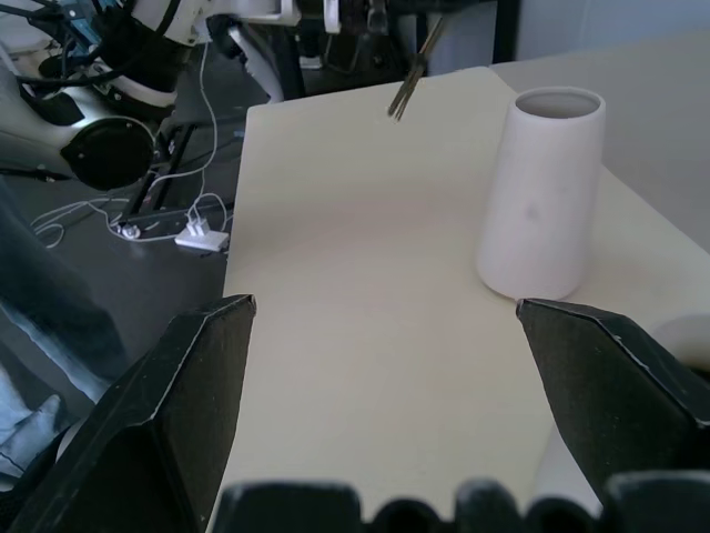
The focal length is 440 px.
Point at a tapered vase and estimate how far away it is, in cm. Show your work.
Location: (543, 195)
Edges: (493, 182), (595, 204)
Span in pixels = √((595 - 493)² + (204 - 182)²) = 104 px
Real span ≈ 6.9 cm
Distance = focal length · real span / span in pixels = 440 · 6.9 / 104 = 29.2 cm
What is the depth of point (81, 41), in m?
0.320
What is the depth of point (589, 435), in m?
0.077
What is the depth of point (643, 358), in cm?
6.7
